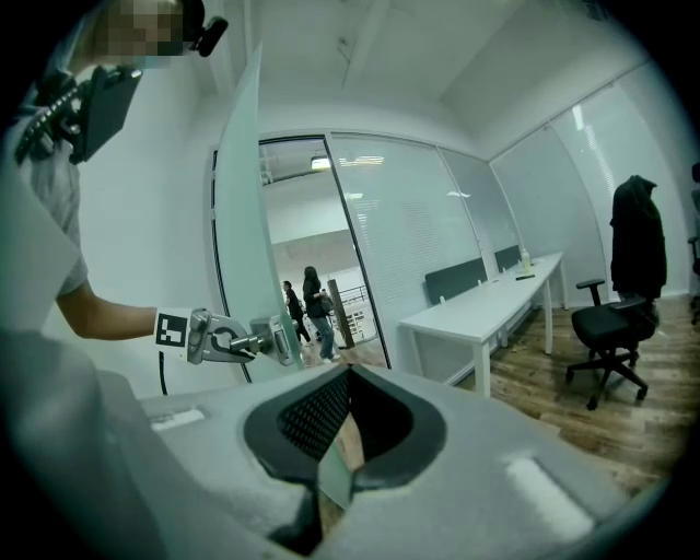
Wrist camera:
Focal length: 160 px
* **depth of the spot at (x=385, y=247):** 1105 millimeters.
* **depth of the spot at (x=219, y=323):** 266 millimeters.
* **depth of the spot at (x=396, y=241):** 1136 millimeters.
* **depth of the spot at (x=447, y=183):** 1387 millimeters.
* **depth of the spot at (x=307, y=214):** 2602 millimeters.
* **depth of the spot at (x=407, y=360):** 1053 millimeters.
